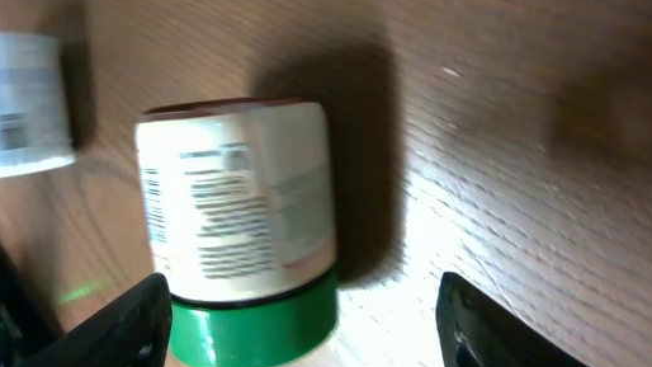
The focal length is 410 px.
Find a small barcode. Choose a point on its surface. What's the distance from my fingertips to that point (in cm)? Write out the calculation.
Where the fingertips would meet: pixel (297, 312), depth ≈ 9.5 cm
Small barcode: pixel (10, 123), depth ≈ 24.4 cm
Forward = object depth − fingertip depth = 24.4 − 9.5 = 14.9 cm
Right of the fingertips ≈ -17.1 cm
Down from the fingertips ≈ -5.7 cm
Straight-line distance = √(forward² + right² + down²) = √(14.9² + (-17.1)² + (-5.7)²) = 23.4 cm
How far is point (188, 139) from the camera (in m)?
0.12
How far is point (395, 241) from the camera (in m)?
0.16
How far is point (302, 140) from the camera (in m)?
0.13
